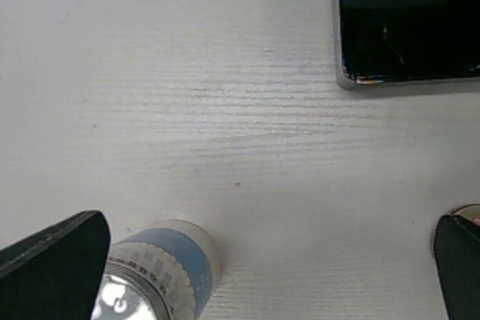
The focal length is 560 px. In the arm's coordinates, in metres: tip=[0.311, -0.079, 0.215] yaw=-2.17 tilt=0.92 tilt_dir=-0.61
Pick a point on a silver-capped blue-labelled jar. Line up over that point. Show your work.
Silver-capped blue-labelled jar: pixel (163, 272)
Spot straight below the gripper: (279, 199)
Error right in the picture ≈ -0.048 m
Error up in the picture ≈ -0.028 m
Picture right, in the arm's axes = (cos(yaw), sin(yaw)) = (cos(-2.17), sin(-2.17)) = (-0.564, -0.826)
Picture up, in the arm's axes = (-sin(yaw), cos(yaw)) = (0.826, -0.564)
Move = error right × picture right + error up × picture up = -0.048 × (-0.564, -0.826) + (-0.028) × (0.826, -0.564) = (0.004, 0.055) m
Target = tip + move = (0.311, -0.079) + (0.004, 0.055) = (0.315, -0.024) m
Distance to move = √(0.004² + 0.055²) = 0.055 m
Lined up already (within 0.02 m)? 0.055 ≥ 0.02, so no
